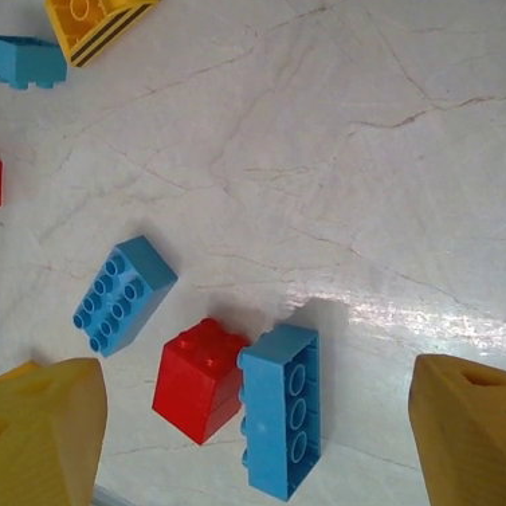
**Question:** Which item is closer to the fingertips of the robot's gripper, the small blue plastic brick at pixel [278, 367] or the blue lego at pixel [16, 61]?
**Answer:** the small blue plastic brick

**Question:** To line up with the gripper, should the red lego at pixel [197, 385] travel right or left across the picture?
**Answer:** right

